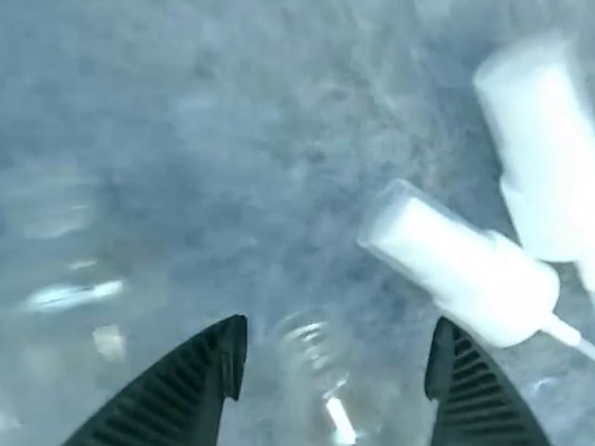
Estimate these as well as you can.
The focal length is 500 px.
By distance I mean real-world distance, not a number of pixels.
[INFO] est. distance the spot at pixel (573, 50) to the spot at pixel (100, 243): 117mm
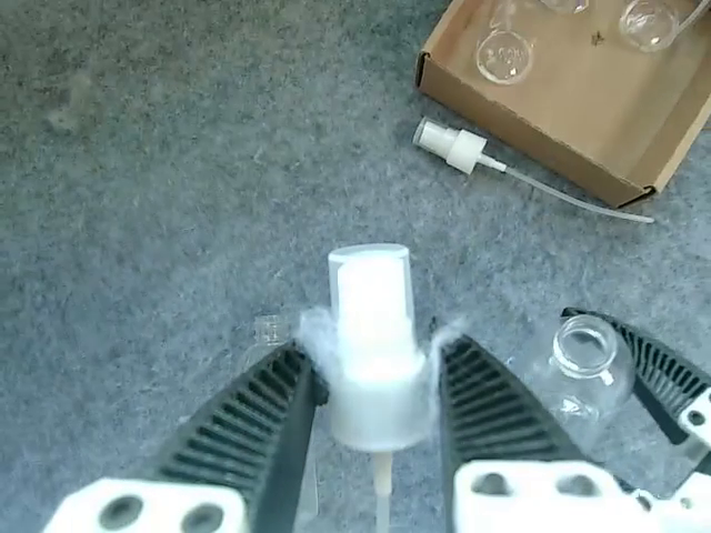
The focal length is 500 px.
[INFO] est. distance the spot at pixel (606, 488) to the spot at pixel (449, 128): 254mm
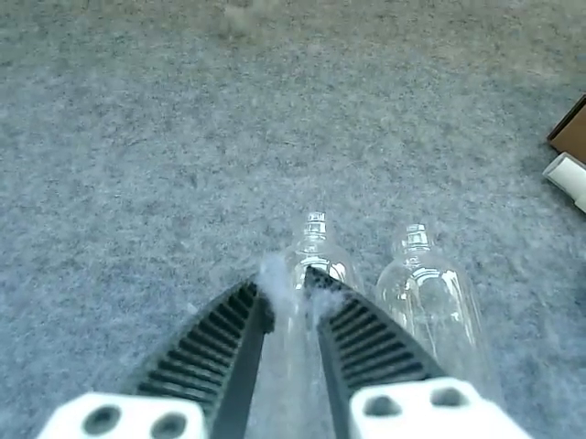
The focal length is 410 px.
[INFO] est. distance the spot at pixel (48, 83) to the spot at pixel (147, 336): 168mm
